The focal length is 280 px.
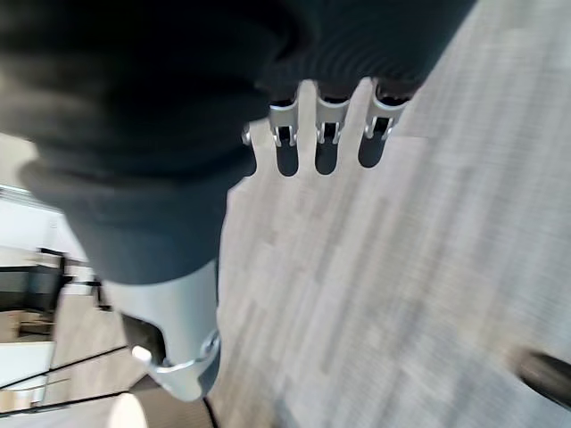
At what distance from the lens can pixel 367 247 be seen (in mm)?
715

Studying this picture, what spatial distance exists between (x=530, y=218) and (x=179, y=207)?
642 millimetres

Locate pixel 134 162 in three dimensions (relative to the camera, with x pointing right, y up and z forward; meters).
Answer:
(-0.025, 0.012, 0.052)

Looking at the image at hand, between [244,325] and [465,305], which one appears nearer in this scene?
[465,305]

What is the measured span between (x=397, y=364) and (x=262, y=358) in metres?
0.444

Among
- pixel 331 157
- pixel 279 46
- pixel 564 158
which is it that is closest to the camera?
pixel 279 46

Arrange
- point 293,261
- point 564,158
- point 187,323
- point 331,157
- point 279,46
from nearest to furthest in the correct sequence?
point 279,46 < point 187,323 < point 331,157 < point 564,158 < point 293,261

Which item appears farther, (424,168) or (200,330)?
(424,168)

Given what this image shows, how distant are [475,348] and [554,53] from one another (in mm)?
561

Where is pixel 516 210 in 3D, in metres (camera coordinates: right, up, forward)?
(0.442, 0.028, 0.511)

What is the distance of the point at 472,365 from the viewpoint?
0.518 m

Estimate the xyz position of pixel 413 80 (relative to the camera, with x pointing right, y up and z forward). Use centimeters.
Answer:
(3.7, 3.9, 7.5)

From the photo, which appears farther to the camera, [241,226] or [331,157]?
[241,226]

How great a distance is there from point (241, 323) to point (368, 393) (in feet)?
1.647

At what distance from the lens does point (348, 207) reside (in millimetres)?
775

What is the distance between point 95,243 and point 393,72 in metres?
0.082

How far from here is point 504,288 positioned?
50.4 cm

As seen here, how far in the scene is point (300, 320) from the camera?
0.832m

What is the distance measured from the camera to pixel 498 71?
0.567 metres

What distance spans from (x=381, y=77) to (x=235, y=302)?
1060 millimetres

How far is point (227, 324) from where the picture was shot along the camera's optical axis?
1.083m

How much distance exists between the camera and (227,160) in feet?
0.209

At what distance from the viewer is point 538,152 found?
50.2 centimetres
